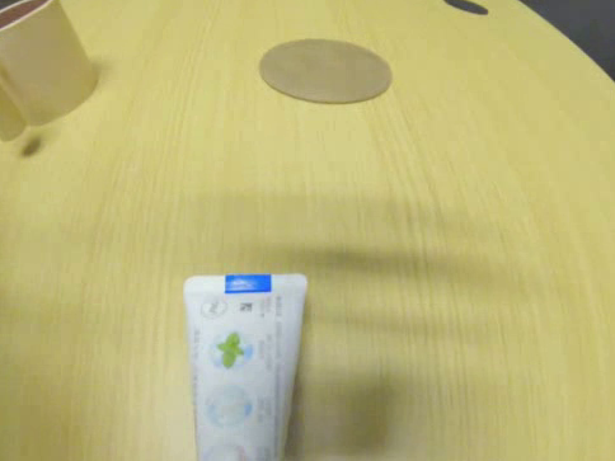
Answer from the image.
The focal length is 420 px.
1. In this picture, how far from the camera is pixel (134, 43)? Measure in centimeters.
Pixel (134, 43) sits about 30.0 centimeters away.
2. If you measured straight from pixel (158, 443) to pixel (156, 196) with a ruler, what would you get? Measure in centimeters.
Around 13.9 centimeters, point to point.
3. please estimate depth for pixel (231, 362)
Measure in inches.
About 4.4 inches from the camera.
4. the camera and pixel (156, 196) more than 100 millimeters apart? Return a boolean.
true
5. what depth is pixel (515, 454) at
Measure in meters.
Pixel (515, 454) sits about 0.138 meters away.
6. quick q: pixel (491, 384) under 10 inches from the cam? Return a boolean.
true
